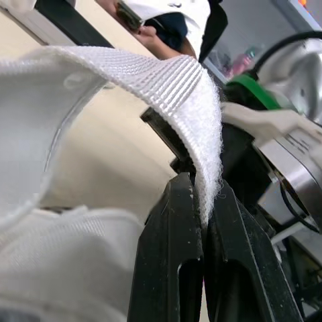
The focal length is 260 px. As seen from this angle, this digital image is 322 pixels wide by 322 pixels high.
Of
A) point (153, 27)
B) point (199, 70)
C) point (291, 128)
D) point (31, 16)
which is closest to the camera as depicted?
point (199, 70)

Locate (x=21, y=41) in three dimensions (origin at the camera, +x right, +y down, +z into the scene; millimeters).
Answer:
(-136, -117, 261)

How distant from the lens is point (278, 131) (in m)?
0.13

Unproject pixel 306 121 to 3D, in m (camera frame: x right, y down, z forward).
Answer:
(0.067, -0.018, 0.119)

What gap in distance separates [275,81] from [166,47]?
774 millimetres

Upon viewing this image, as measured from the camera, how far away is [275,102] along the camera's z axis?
16.2 centimetres

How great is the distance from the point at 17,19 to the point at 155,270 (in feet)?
1.03

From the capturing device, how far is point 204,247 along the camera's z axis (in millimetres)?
67

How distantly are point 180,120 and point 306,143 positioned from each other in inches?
2.95

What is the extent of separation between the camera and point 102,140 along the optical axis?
0.26 metres

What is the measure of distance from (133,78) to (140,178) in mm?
195

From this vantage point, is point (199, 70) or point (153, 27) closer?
point (199, 70)

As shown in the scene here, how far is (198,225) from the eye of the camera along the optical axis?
2.58 inches

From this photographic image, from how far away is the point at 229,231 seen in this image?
62 mm

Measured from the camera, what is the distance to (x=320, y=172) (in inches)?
3.95

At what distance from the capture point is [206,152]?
0.224ft

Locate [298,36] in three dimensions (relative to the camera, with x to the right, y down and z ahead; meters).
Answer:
(0.088, -0.080, 0.164)

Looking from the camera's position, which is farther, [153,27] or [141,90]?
[153,27]

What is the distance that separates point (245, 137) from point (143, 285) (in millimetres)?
117

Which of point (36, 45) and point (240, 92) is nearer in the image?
point (240, 92)

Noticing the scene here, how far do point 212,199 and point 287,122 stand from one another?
80mm

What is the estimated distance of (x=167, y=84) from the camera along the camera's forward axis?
0.07 metres

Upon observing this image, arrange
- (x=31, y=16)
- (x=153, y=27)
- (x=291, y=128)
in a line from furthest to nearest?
1. (x=153, y=27)
2. (x=31, y=16)
3. (x=291, y=128)
